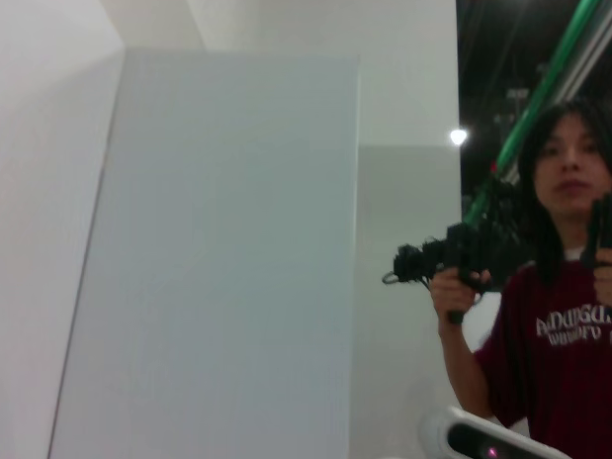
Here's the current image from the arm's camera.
Report the point-to-point distance between the surface at (131, 56) and the person near (562, 288). Reply in plain English.
They're about 84.3cm apart.
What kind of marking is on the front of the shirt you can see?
white lettering
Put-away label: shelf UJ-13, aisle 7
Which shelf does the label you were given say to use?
The label says to use shelf UJ-13.
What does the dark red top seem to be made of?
fabric
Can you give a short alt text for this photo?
A long-haired person in a dark red shirt holds up black handheld devices beside a large pale panel.
Straight-line distance, the surface at (355, 323) to the surface at (94, 198)? Reply in plain English.
Somewhere around 115.7cm.
